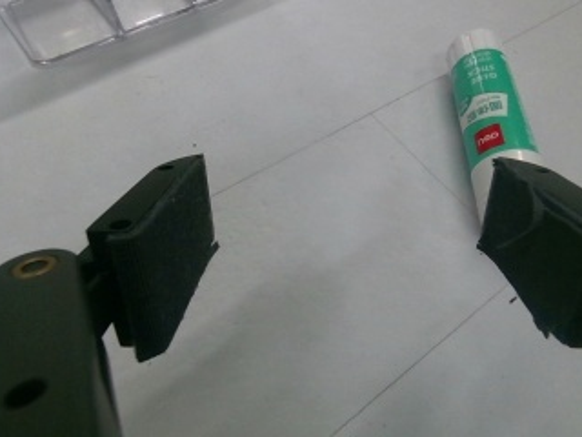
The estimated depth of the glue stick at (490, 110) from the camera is 14.8 centimeters.
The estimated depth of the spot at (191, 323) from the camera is 13.1 centimeters.
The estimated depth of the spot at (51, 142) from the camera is 17.0 centimeters.
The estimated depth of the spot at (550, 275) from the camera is 7.8 centimeters.
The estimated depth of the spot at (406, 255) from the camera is 14.1 centimeters.
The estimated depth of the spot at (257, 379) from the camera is 12.1 centimeters.
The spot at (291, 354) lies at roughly 12.5 centimeters from the camera.
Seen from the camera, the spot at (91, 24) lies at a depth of 20.8 centimeters.
